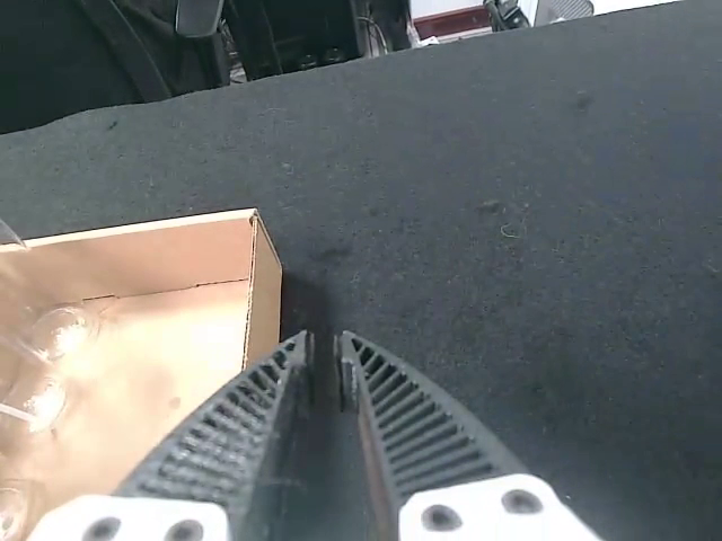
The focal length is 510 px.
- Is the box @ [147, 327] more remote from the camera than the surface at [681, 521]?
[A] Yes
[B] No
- [A] Yes
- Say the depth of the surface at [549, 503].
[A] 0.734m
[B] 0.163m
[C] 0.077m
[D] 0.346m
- [C] 0.077m
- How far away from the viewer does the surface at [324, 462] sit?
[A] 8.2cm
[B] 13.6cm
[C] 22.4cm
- [C] 22.4cm
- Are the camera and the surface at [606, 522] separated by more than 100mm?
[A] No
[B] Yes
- [B] Yes
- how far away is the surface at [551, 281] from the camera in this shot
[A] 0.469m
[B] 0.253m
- [B] 0.253m
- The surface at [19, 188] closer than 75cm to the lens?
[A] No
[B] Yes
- [B] Yes
